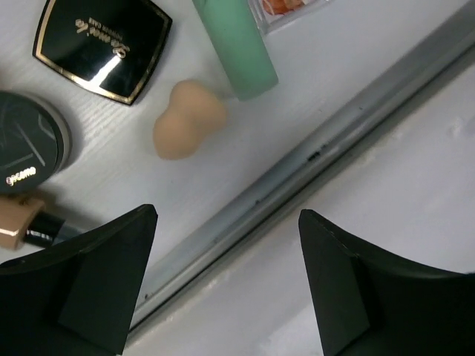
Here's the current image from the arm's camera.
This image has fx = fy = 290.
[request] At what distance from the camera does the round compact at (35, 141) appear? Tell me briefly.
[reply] The depth is 6.8 in.
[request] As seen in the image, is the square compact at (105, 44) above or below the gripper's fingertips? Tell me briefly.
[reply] In the image, the square compact at (105, 44) is above the gripper's fingertips.
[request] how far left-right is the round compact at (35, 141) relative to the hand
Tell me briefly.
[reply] 4.5 in to the left.
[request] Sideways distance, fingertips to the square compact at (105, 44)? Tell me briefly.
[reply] Approximately 2.9 in to the left.
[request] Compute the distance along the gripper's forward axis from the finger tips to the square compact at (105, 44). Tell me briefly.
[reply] Approximately 3.6 in.
